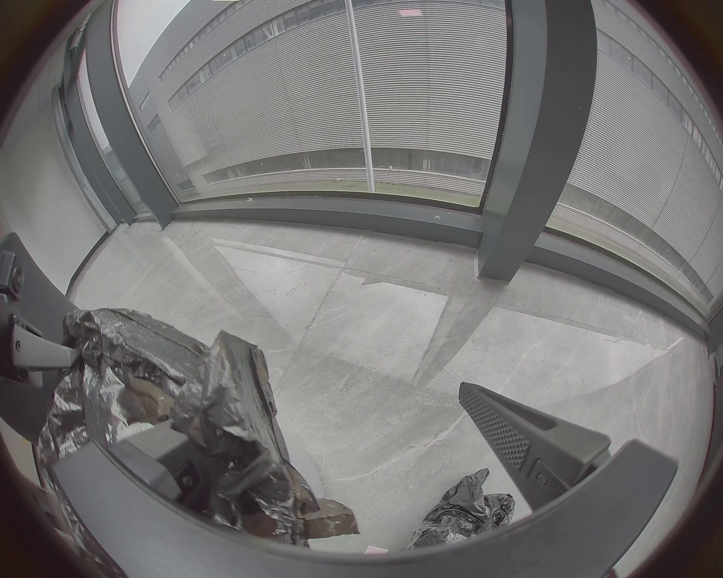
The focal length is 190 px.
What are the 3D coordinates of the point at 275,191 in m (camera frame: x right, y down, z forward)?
(-0.267, -0.311, 0.544)

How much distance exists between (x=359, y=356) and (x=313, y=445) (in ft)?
0.446

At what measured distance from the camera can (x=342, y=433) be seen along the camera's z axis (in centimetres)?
21.1

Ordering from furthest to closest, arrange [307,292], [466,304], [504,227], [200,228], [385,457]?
[200,228] > [307,292] > [466,304] > [504,227] > [385,457]

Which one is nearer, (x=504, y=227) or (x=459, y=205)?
(x=504, y=227)

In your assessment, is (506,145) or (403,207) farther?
(403,207)

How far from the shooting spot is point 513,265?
0.256m

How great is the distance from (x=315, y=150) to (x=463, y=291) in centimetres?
45.2

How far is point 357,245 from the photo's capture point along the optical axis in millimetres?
400

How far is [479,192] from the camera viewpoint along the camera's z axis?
13.65 inches

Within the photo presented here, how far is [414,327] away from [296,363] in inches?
7.20

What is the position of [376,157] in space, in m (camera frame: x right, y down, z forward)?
(0.036, -0.292, 0.379)

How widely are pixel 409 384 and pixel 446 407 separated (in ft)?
0.182

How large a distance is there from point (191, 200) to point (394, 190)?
39.33 inches

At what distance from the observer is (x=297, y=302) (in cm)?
33.7

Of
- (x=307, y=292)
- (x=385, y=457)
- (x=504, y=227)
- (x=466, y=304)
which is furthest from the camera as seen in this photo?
(x=307, y=292)

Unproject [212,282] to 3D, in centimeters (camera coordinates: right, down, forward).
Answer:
(-35.9, -2.0, 40.6)

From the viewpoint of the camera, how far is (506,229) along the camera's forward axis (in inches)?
8.81

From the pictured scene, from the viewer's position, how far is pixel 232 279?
0.401 metres

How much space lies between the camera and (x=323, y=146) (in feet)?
1.282

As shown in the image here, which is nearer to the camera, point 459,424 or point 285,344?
point 459,424

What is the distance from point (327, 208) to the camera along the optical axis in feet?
1.433

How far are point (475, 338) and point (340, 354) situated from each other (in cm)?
19.5
